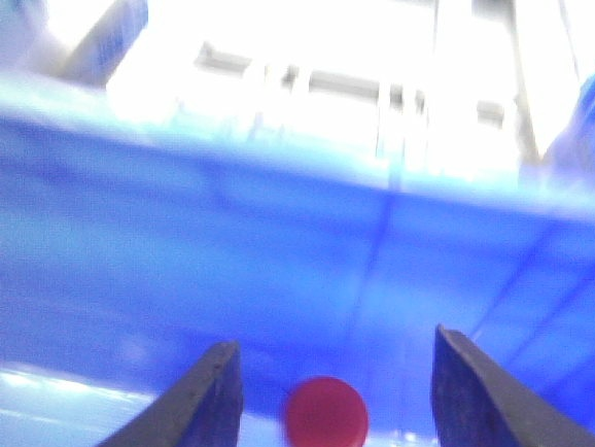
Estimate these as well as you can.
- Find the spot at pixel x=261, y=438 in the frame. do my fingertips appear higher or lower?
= higher
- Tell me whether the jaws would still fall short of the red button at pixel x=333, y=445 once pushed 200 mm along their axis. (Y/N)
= N
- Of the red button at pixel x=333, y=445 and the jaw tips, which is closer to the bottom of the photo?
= the red button at pixel x=333, y=445
